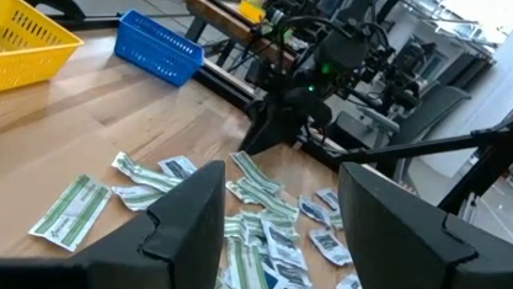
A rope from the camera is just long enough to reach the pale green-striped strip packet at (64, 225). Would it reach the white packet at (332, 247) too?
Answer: no
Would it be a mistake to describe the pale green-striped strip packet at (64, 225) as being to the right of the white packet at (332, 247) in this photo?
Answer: yes
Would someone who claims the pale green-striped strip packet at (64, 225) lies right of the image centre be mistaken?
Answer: yes
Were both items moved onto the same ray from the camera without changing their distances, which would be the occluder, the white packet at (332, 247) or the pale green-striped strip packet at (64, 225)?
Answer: the pale green-striped strip packet
